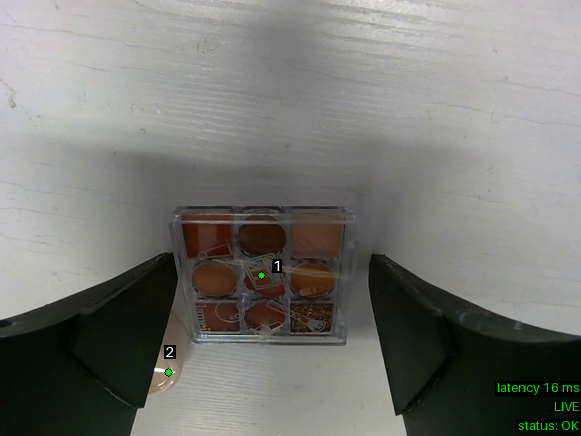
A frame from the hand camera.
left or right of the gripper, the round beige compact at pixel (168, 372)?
left

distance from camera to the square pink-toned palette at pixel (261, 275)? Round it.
0.15 m

